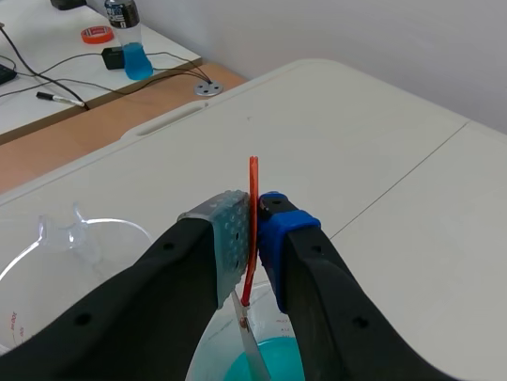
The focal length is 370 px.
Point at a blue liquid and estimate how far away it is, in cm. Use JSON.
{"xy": [138, 68], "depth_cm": 94.1}
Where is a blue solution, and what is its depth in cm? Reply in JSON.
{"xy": [280, 351], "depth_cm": 24.5}
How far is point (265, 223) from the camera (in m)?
0.116
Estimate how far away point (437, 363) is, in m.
0.268
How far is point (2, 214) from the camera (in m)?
0.354
